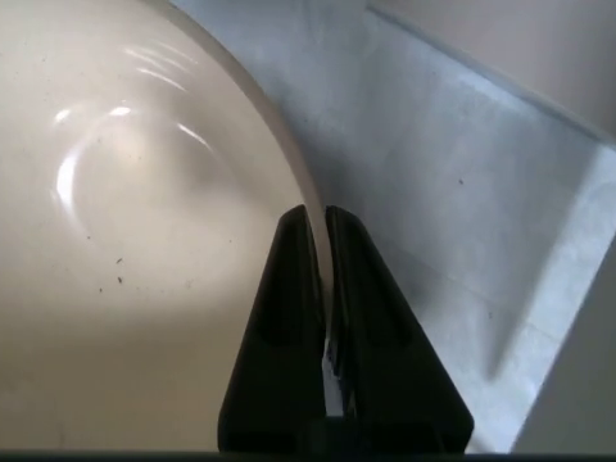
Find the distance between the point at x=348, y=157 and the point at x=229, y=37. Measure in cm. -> 24.5 cm
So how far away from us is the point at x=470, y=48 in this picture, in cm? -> 48.5 cm
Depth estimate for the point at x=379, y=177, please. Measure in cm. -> 63.0 cm
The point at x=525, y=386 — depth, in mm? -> 667 mm
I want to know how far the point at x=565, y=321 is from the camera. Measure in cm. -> 64.9 cm
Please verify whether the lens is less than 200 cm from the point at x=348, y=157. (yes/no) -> yes
